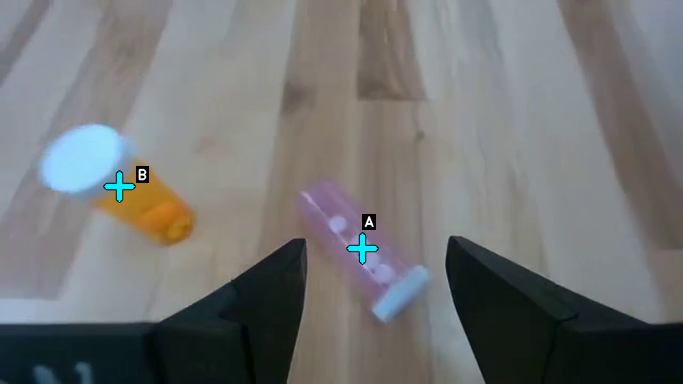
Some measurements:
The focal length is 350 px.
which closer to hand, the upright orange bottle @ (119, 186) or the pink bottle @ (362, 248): pink bottle
